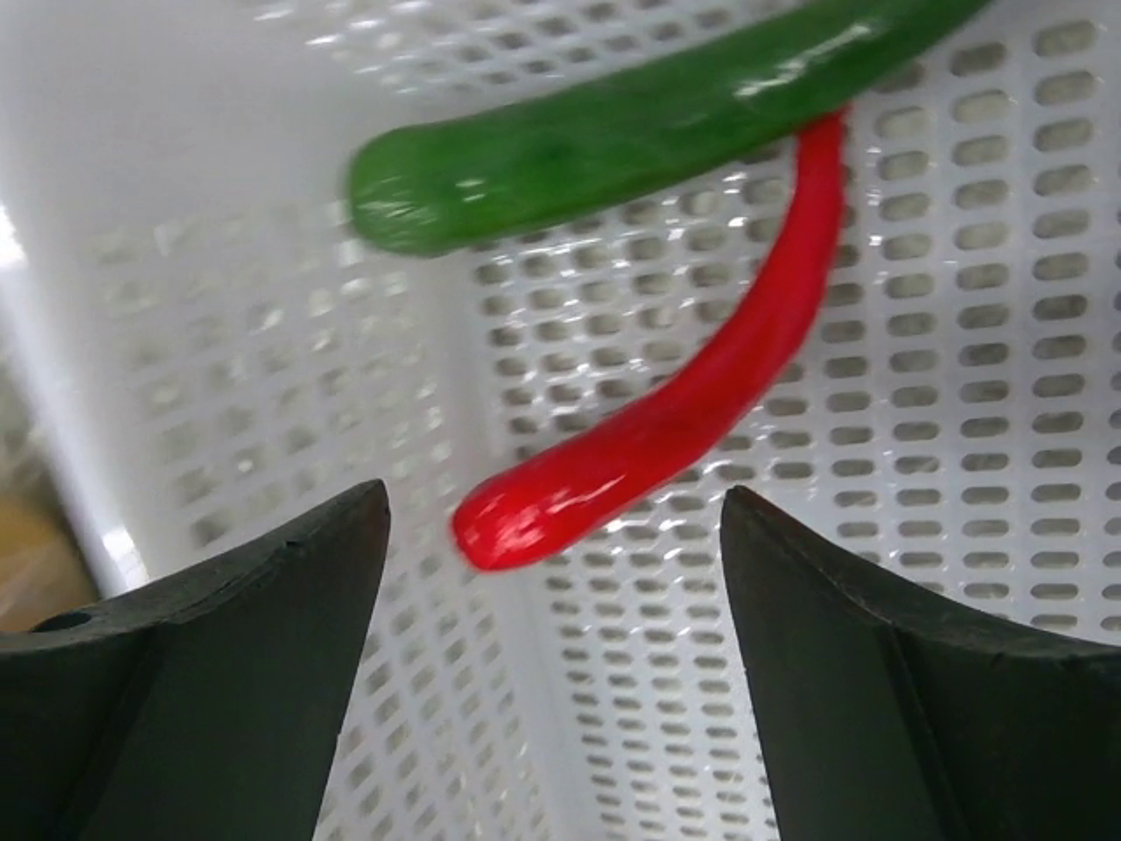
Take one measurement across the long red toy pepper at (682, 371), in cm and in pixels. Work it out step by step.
Physical size ≈ 13.1 cm
Endpoints: (500, 570), (841, 199)
Apparent size = √((841 - 500)² + (570 - 199)²) = 504 px
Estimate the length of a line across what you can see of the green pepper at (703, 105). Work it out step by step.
Physical size ≈ 13.5 cm
Endpoints: (352, 215), (957, 27)
Apparent size = √((957 - 352)² + (215 - 27)²) = 634 px
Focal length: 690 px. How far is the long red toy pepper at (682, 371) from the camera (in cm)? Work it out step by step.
Distance = focal length × physical size / apparent size = 690 × 13.1 / 504 = 17.9 cm
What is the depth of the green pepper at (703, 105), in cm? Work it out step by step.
Distance = focal length × physical size / apparent size = 690 × 13.5 / 634 = 14.7 cm
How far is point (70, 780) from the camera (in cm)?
6.1
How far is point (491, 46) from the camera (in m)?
0.151
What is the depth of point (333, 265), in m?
0.175
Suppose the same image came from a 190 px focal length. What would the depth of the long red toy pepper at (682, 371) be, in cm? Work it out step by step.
Distance = focal length × physical size / apparent size = 190 × 13.1 / 504 = 4.9 cm
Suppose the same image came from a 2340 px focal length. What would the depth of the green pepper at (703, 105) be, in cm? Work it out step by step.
Distance = focal length × physical size / apparent size = 2340 × 13.5 / 634 = 49.8 cm
